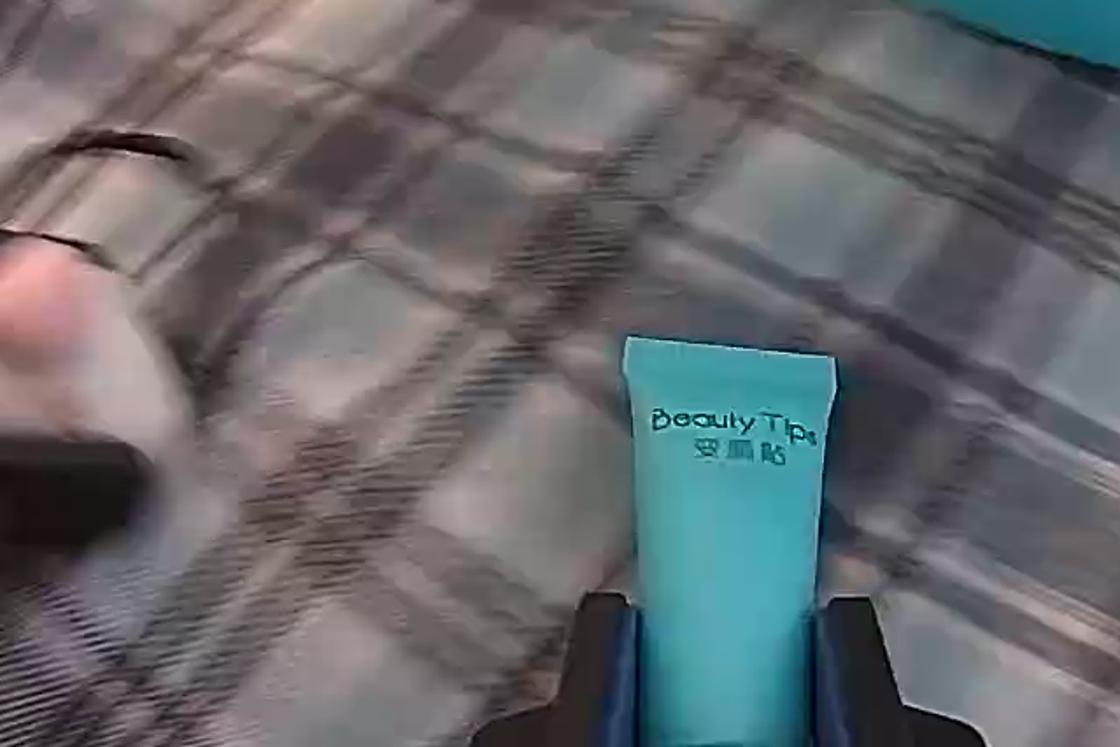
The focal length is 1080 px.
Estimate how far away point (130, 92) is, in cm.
18.8
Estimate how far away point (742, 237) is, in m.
0.165
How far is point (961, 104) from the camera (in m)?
0.182
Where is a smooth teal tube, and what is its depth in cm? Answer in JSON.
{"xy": [730, 425], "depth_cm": 13.1}
